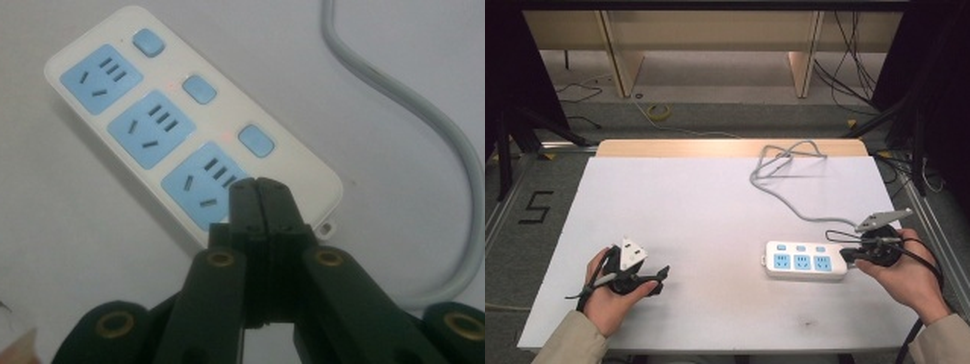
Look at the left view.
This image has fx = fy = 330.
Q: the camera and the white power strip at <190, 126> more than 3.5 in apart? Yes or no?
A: yes
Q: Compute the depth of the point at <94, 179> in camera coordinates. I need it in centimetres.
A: 18.5 cm
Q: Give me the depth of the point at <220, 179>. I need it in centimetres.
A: 15.8 cm
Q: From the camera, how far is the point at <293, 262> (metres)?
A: 0.082 m
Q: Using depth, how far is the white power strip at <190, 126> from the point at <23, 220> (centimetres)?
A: 10.7 cm
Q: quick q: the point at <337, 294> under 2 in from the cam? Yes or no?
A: no
